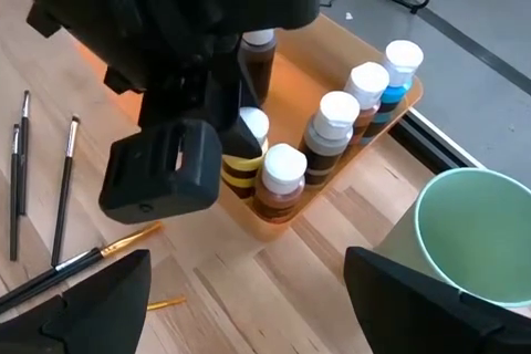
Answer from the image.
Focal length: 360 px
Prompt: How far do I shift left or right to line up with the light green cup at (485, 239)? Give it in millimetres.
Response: Probably 166 millimetres to the right.

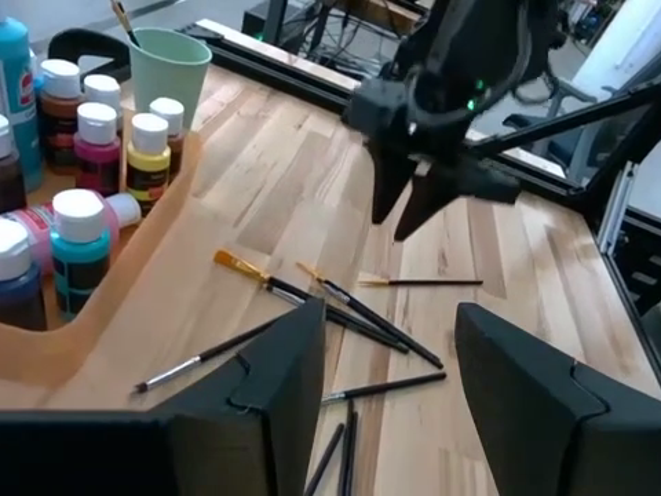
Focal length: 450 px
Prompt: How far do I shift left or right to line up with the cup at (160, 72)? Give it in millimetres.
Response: Probably 203 millimetres to the left.

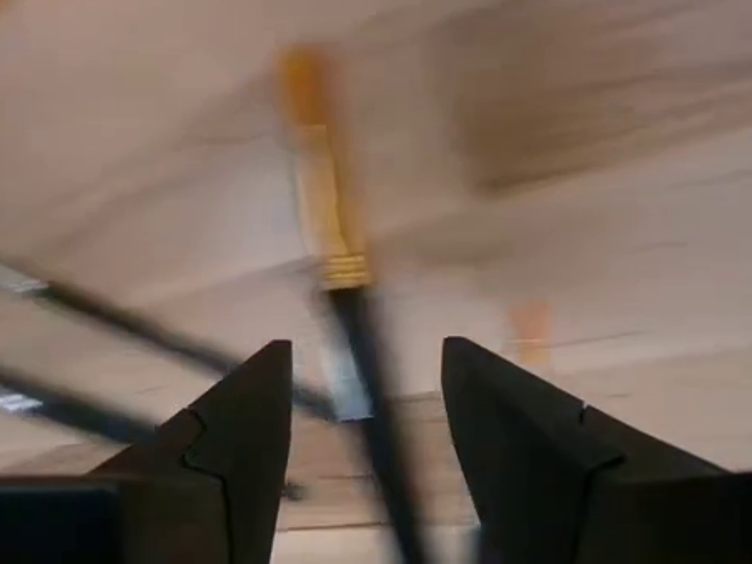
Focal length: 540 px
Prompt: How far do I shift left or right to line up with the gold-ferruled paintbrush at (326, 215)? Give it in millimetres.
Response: Probably 10 millimetres to the left.

